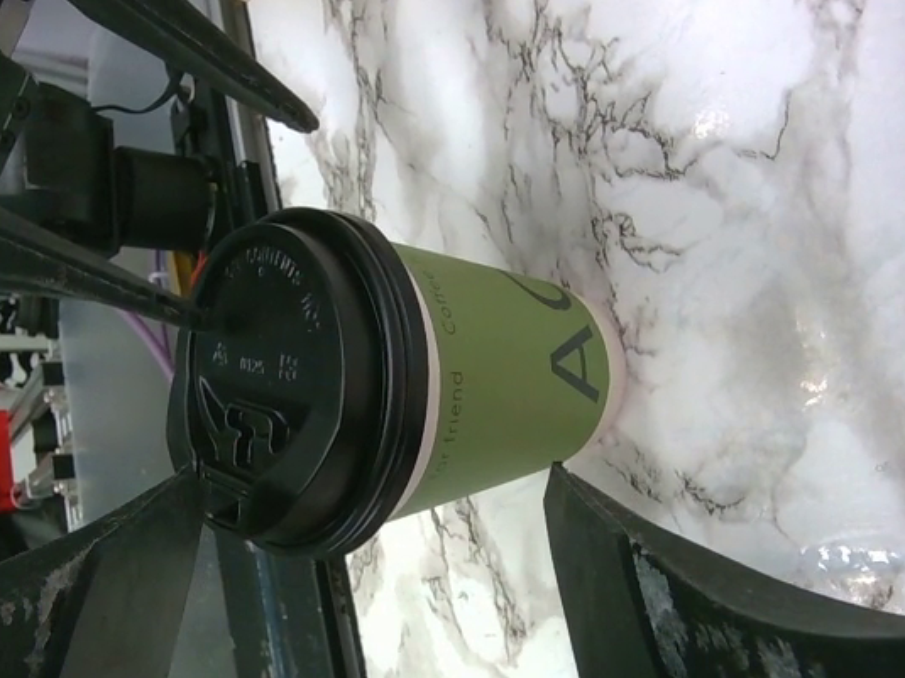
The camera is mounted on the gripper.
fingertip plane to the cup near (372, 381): 0.014 metres
